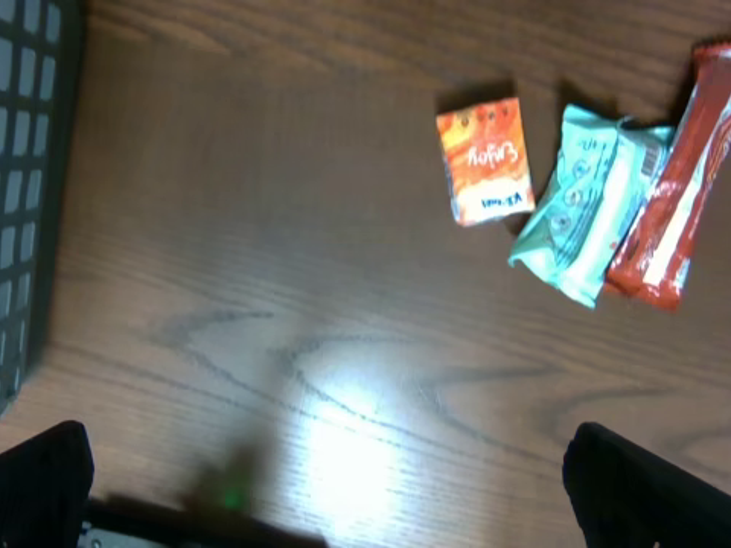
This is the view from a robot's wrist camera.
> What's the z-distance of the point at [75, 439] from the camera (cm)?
9
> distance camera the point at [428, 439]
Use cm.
40
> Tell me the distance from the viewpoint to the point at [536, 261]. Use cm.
34
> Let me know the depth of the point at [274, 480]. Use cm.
41
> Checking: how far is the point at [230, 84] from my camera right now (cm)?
35
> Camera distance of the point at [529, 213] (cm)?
36
